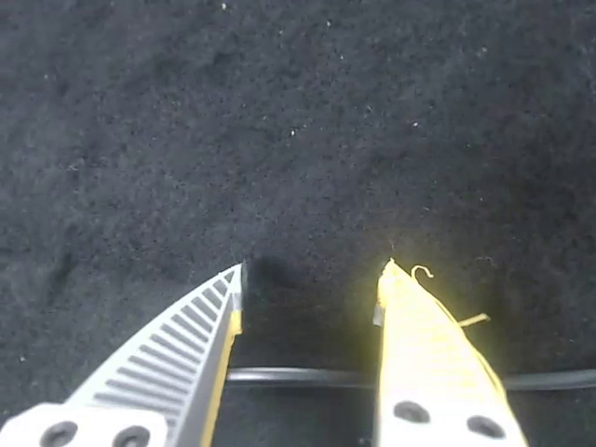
What's the distance from my viewpoint to pixel <227, 169>? I need it in centimeters.
=> 12.1
From this vantage point, how far off is pixel <242, 349>? I need it in centimeters.
=> 12.8
Estimate depth: pixel <436, 155>. I need it in centimeters.
=> 11.9
